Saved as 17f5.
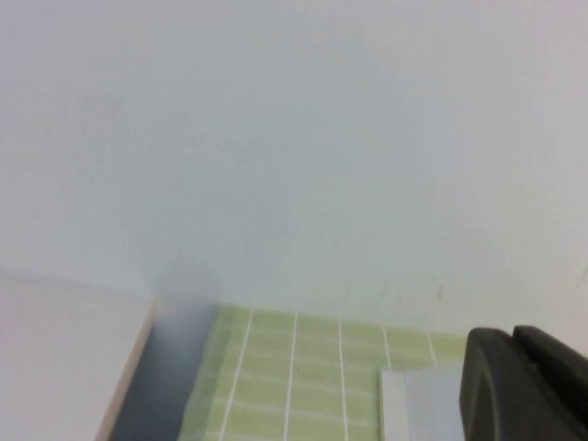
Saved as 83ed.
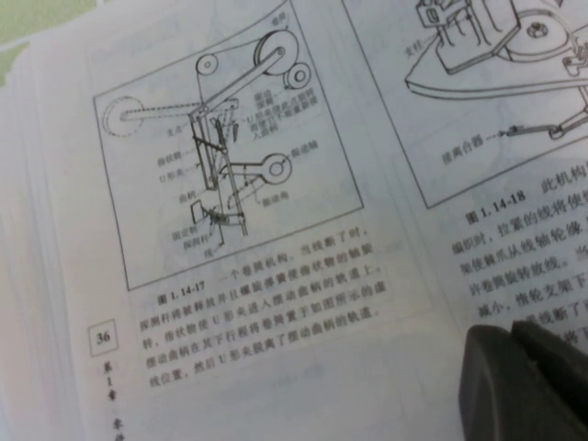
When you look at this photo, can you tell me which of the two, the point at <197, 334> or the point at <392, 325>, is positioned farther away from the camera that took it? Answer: the point at <197, 334>
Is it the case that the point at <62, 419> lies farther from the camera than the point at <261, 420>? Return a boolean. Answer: true
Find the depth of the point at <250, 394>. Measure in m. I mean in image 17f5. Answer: 0.485 meters
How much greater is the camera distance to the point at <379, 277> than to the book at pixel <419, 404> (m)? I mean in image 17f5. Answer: 0.120 meters
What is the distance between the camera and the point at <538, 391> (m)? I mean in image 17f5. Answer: 0.084 meters
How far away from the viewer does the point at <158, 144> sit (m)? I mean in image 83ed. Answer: 0.170 meters
